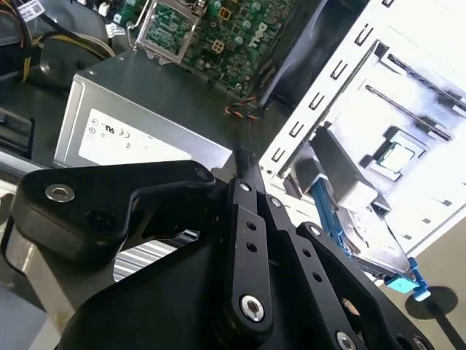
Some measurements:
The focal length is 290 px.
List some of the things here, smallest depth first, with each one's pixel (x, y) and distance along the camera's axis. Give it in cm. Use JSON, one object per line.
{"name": "metal power supply", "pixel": [129, 107], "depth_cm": 20.3}
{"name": "black cable", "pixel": [28, 42], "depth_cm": 27.0}
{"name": "orange and black wire", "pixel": [231, 109], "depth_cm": 28.8}
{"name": "blue drive bracket", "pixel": [403, 284], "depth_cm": 29.4}
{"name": "black cable", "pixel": [45, 18], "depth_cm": 29.5}
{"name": "blue drive bracket", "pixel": [330, 224], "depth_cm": 30.7}
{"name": "green circuit board", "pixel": [231, 41], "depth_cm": 31.0}

